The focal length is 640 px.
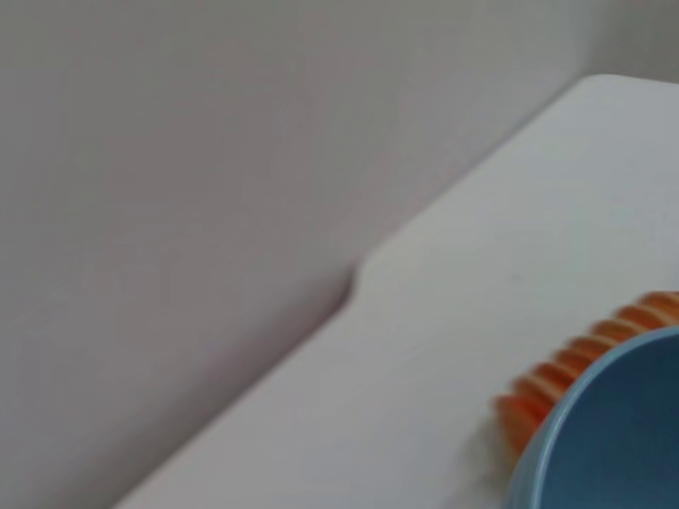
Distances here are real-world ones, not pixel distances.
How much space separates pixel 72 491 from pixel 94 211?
147 millimetres

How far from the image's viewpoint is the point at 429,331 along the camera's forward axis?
1.345 feet

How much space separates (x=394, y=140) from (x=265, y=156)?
0.12 m

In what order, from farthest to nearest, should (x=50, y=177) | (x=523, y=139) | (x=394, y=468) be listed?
(x=523, y=139) → (x=394, y=468) → (x=50, y=177)

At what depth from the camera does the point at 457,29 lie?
46.6 cm

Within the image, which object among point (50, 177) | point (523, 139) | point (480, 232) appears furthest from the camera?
point (523, 139)

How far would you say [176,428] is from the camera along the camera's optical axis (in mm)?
374

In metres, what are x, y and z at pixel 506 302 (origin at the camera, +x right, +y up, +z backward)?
(0.113, -0.030, -0.421)

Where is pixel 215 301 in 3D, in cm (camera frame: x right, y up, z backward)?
(-6.6, -2.5, -36.6)

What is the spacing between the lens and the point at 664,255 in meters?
0.44

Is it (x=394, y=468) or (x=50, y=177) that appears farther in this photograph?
(x=394, y=468)

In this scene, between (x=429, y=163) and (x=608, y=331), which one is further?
(x=429, y=163)

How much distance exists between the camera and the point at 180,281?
0.34 metres

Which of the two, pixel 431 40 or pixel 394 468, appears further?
pixel 431 40

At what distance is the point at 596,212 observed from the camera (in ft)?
1.60

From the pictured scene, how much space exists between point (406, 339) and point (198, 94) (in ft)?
0.64

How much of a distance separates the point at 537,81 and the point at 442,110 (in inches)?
6.20

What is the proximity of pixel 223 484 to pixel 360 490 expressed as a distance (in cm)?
7.2

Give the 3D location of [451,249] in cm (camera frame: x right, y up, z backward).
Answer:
(8.8, 0.6, -47.7)

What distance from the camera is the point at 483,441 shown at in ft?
1.11

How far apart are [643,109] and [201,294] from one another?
472 mm

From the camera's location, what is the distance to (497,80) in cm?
53.5

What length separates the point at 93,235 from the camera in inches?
11.55
